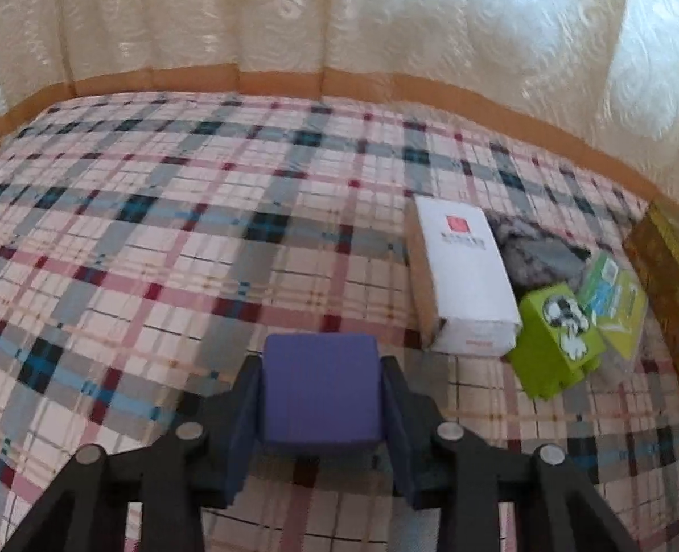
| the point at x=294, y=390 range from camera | 106 mm |
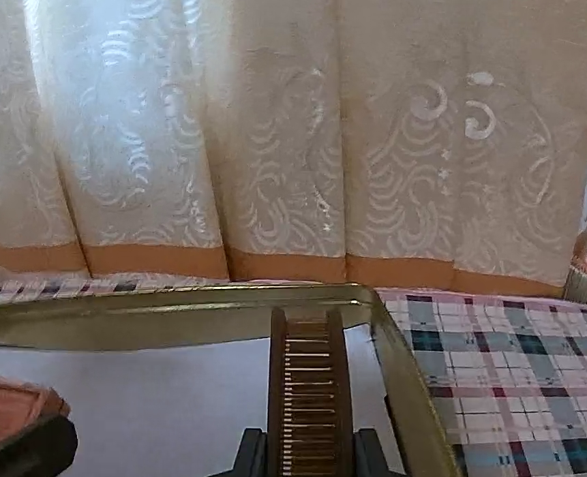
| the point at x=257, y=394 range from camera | 213 mm |
